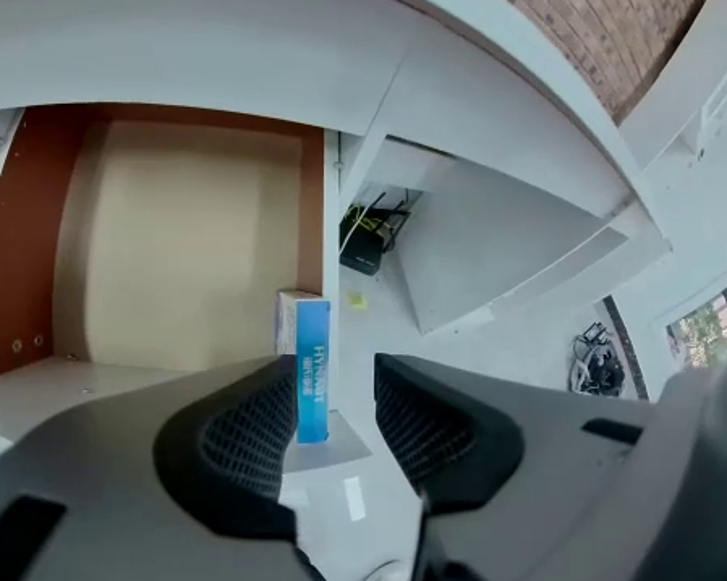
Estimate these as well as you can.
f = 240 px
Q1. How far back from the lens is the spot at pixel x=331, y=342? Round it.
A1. 19 centimetres

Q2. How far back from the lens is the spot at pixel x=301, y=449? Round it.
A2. 16 centimetres

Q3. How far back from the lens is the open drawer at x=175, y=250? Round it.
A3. 22 centimetres

